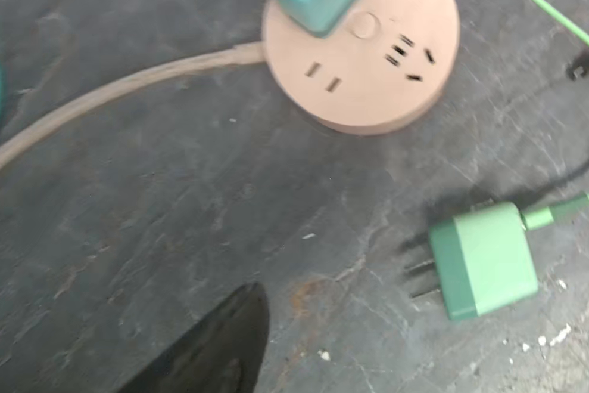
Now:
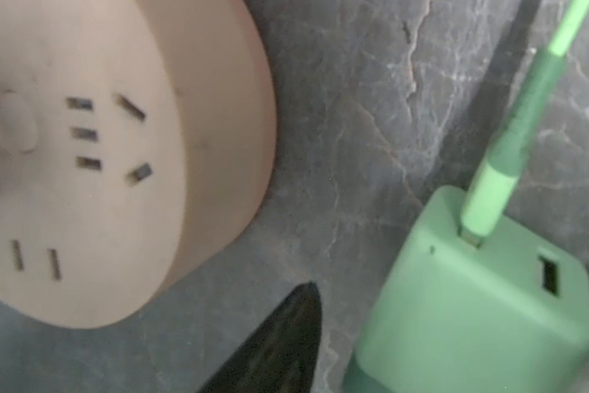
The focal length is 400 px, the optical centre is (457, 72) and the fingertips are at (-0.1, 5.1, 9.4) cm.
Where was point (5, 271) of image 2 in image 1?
[296, 71]
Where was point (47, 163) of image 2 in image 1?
[368, 47]
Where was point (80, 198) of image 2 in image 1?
[375, 69]
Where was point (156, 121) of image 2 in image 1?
[437, 67]
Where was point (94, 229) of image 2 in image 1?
[372, 84]
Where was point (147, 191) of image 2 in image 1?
[414, 86]
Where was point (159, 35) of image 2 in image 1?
[457, 44]
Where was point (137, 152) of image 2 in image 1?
[420, 71]
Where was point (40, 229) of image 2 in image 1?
[339, 67]
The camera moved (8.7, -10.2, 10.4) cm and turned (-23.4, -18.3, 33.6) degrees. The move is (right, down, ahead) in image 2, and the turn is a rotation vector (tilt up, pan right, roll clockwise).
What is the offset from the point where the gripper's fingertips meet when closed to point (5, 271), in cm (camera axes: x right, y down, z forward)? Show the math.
Match in image 1: (296, 71)
Lens distortion: small
Without the rotation = (296, 71) rotated by (23.4, 18.3, -33.6) degrees = (401, -33)
Disparity in x = 401 - 5 = 396 px
Pixels from centre = 401 - 457 = -56 px
Depth = (focal length * move right - pixels from centre * move ahead) / disparity = (400 * 8.7 - (-56) * 10.4) / 396 = (3480 - (-582.4)) / 396 = 4062.4 / 396 = 10.3 cm
Right of the camera: about -11.7 cm
Down from the camera: about 4.8 cm
Offset = (right, down, depth) - fingertips = (-11.7, 4.8, 10.3) - (-0.1, 5.1, 9.4) = (-11.6, -0.3, 0.9) cm
Would the fingertips close on that exact spot? no
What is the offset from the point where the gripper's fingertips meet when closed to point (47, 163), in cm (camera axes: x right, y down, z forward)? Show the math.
Match in image 1: (368, 47)
Lens distortion: small
Without the rotation = (368, 47) rotated by (23.4, 18.3, -33.6) degrees = (441, -98)
Disparity in x = 441 - 47 = 394 px
Pixels from centre = 441 - 457 = -16 px
Depth = (focal length * move right - pixels from centre * move ahead) / disparity = (400 * 8.7 - (-16) * 10.4) / 394 = (3480 - (-166.4)) / 394 = 3646.4 / 394 = 9.3 cm
Right of the camera = (x - centre x) * depth / focal length = (47 - 457) * 9.3 / 400 = -9.5 cm
Down from the camera = (y - centre y) * depth / focal length = (163 - 72) * 9.3 / 400 = 2.1 cm
Offset = (right, down, depth) - fingertips = (-9.5, 2.1, 9.3) - (-0.1, 5.1, 9.4) = (-9.4, -3.0, -0.1) cm
Would the fingertips close on that exact spot? no
